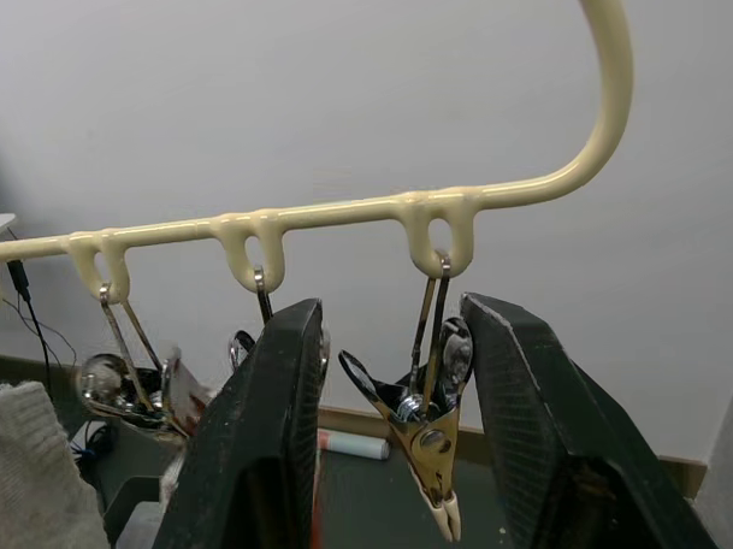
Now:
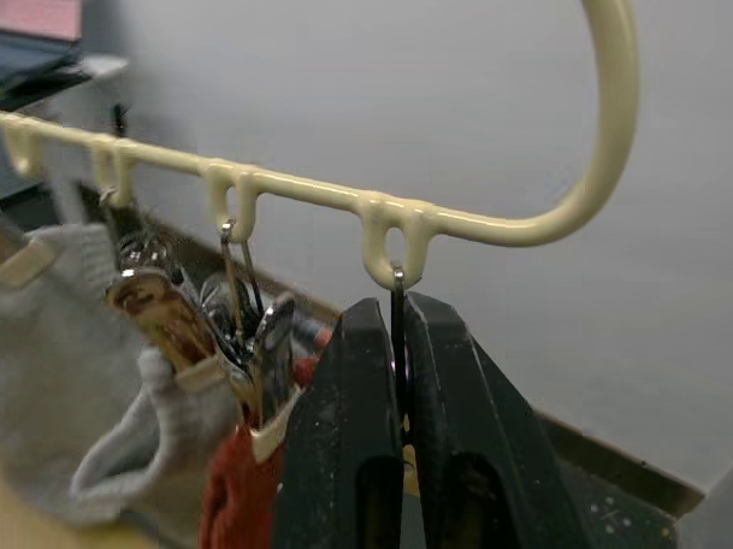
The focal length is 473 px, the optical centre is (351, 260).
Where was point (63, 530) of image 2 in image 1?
out of view
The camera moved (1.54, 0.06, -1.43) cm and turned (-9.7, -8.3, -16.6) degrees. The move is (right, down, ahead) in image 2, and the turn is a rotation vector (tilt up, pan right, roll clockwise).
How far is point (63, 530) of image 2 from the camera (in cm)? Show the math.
Same point in image 1: out of view, so can't triangulate
Depth by eye ≈ 26.6 cm
